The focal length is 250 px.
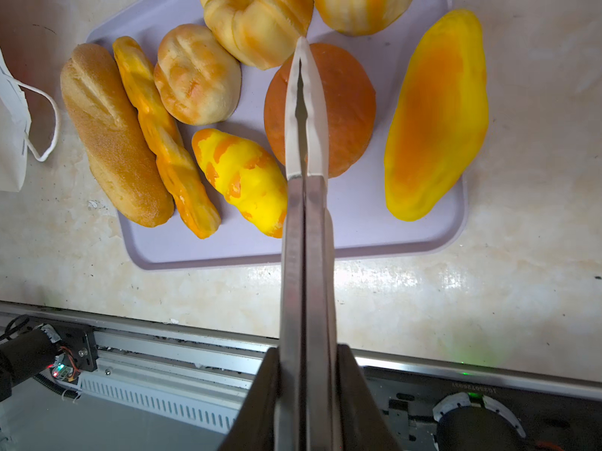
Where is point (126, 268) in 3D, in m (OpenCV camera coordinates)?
(-0.240, 0.056, 0.352)

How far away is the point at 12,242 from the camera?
1.441 feet

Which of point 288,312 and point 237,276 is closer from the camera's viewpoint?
point 288,312

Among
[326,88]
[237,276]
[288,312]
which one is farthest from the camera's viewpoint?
[237,276]

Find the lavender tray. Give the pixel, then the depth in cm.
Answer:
[212,250], 29.3 cm

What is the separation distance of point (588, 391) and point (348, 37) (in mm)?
322

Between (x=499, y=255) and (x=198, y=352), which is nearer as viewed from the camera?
(x=499, y=255)

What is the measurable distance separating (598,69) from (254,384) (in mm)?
266

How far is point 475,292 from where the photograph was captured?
0.210 meters

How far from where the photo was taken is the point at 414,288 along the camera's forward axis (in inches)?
8.90

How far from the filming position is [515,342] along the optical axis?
206mm

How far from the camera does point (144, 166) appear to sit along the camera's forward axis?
263 millimetres

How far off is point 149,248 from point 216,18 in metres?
0.256

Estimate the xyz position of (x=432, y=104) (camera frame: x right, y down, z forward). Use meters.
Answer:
(0.080, -0.069, 0.152)

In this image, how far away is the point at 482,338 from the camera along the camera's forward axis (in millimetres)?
214

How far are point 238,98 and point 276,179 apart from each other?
0.087 m

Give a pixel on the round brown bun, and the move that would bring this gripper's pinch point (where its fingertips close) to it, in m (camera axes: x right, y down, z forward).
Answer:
[348,105], offset (0.033, -0.126, 0.078)

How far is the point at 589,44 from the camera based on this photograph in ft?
0.527

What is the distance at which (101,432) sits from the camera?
43.7 centimetres
